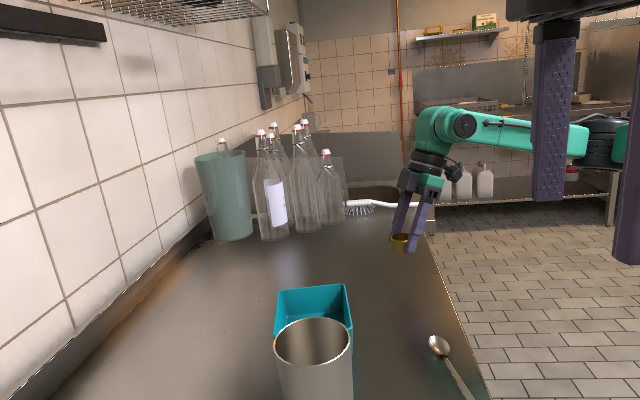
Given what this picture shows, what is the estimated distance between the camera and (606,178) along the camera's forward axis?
302.0cm

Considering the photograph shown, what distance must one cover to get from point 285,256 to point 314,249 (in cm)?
7.3

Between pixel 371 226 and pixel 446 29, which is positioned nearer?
pixel 371 226

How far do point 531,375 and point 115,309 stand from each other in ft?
5.515

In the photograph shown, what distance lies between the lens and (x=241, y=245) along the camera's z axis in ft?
3.340

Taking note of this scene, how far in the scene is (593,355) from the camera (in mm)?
1735

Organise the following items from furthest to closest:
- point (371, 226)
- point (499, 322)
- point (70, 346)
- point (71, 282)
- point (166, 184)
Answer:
point (499, 322)
point (371, 226)
point (166, 184)
point (71, 282)
point (70, 346)

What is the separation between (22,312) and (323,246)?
0.594m

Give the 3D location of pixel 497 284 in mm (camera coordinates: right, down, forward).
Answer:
(1073, 511, 2359)

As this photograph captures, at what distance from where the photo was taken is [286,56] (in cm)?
210.3

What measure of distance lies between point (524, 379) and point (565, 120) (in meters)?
1.771

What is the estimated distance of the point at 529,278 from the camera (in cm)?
238.7

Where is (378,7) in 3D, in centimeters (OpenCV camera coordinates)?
(49.3, -162.2, 328.8)

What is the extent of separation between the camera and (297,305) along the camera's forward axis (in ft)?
2.222

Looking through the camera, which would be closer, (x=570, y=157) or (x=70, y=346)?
(x=70, y=346)

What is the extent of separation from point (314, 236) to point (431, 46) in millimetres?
2878

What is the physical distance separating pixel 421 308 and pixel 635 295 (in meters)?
2.139

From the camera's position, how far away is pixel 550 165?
0.819ft

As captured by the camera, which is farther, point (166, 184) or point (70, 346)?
point (166, 184)

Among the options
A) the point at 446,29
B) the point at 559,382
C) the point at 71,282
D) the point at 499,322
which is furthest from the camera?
the point at 446,29

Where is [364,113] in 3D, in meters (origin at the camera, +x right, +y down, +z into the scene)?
(0.406, -0.790, 3.565)

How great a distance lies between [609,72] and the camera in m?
2.901

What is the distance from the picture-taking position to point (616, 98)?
2841mm
